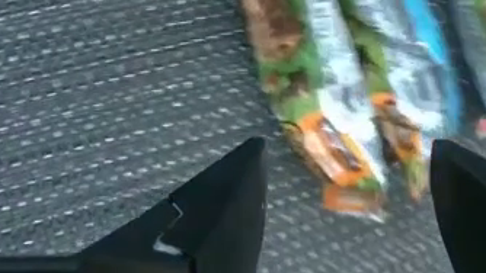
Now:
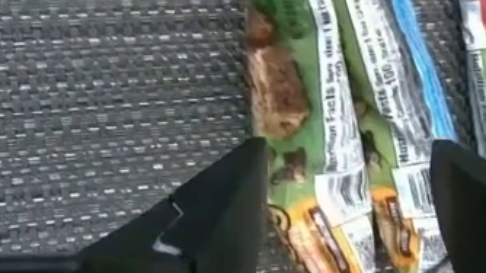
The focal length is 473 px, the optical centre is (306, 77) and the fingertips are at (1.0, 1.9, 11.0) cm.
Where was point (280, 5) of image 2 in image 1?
out of view
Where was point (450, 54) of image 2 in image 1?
out of view
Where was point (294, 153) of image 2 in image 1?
[296, 72]
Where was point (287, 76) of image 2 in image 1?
[278, 2]
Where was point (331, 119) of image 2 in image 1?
[324, 37]
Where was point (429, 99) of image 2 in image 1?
[413, 7]
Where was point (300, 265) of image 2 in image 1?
[316, 169]
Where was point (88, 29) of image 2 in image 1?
out of view
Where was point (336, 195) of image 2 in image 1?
[339, 105]
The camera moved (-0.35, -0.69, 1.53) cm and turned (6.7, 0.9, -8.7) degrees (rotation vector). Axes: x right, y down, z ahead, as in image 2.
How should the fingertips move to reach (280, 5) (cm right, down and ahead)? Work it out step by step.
In image 1: out of view, so can't triangulate
Depth by eye ~ 14.2 cm
Right of the camera = (x - centre x) * depth / focal length = (280 - 306) * 14.2 / 473 = -0.8 cm
Down from the camera = (y - centre y) * depth / focal length = (5 - 77) * 14.2 / 473 = -2.2 cm
From the fingertips = (right, down, depth) - fingertips = (-0.8, -2.2, 14.2) - (1.0, 1.9, 11.0) = (-1.8, -4.1, 3.2) cm
Would the fingertips close on that exact spot? no
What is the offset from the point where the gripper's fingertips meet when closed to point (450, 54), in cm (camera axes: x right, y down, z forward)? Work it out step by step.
In image 1: out of view, so can't triangulate
Depth by eye ~ 17.8 cm
Right of the camera = (x - centre x) * depth / focal length = (450 - 306) * 17.8 / 473 = 5.4 cm
Down from the camera = (y - centre y) * depth / focal length = (54 - 77) * 17.8 / 473 = -0.9 cm
From the fingertips = (right, down, depth) - fingertips = (5.4, -0.9, 17.8) - (1.0, 1.9, 11.0) = (4.4, -2.8, 6.8) cm
Would the fingertips close on that exact spot? no
